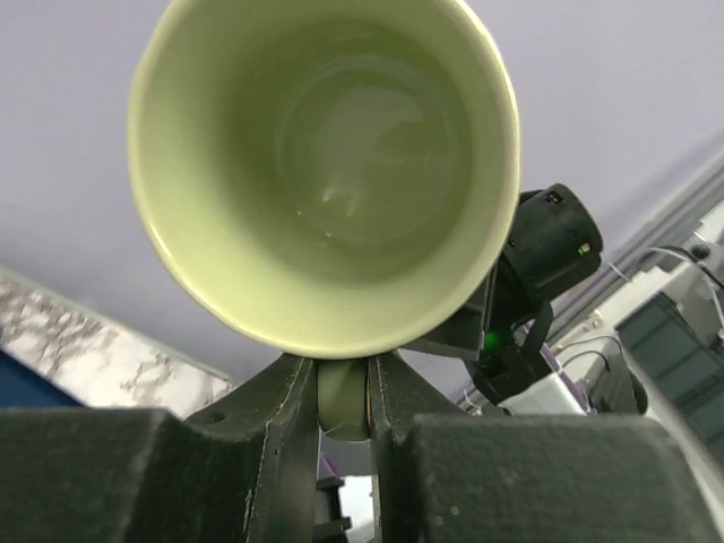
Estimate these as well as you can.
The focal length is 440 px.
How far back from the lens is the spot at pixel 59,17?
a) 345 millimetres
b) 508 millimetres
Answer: b) 508 millimetres
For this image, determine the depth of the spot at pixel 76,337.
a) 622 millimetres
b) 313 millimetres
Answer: a) 622 millimetres
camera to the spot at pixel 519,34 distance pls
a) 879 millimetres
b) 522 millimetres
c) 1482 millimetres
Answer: b) 522 millimetres
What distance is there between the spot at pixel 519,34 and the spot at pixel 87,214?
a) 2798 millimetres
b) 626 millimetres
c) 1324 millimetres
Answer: b) 626 millimetres
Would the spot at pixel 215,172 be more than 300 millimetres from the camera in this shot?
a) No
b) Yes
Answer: a) No
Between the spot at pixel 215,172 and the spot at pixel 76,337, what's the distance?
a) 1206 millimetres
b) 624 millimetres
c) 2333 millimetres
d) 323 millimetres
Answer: b) 624 millimetres
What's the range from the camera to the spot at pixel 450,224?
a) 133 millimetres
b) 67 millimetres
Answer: a) 133 millimetres
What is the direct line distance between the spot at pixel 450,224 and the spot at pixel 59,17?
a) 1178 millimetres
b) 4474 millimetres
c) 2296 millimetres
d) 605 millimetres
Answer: d) 605 millimetres
